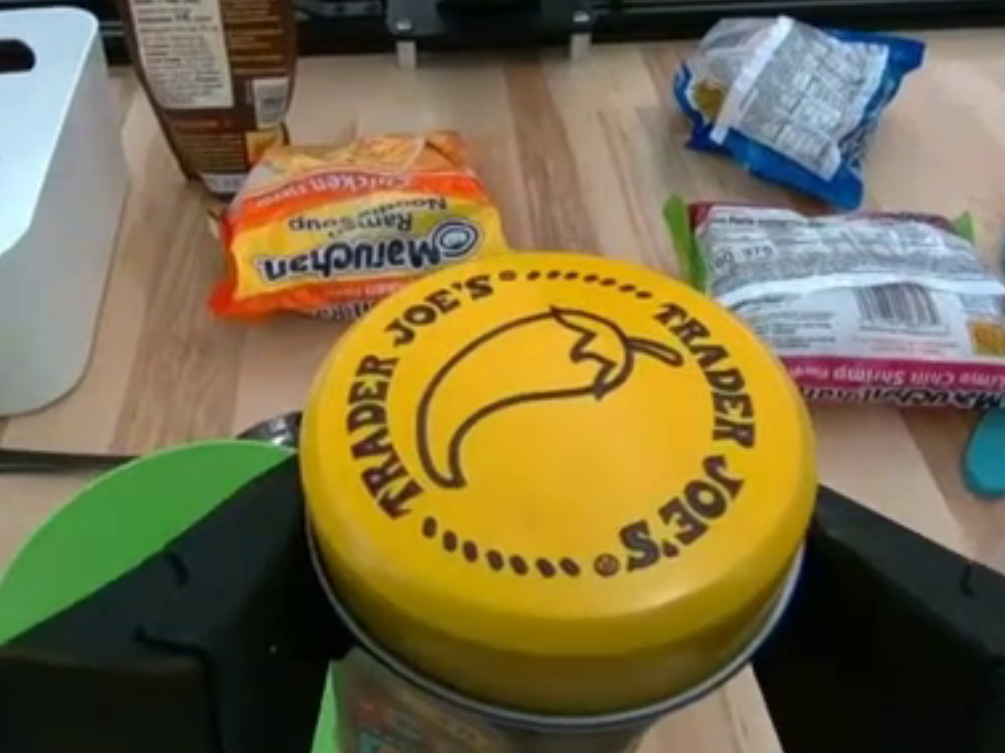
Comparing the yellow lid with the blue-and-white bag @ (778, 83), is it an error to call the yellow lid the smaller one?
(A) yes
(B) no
(B)
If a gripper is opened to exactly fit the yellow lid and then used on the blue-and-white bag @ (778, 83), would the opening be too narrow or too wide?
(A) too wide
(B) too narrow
(B)
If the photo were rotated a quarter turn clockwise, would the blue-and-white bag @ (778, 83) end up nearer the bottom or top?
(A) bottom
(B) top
(A)
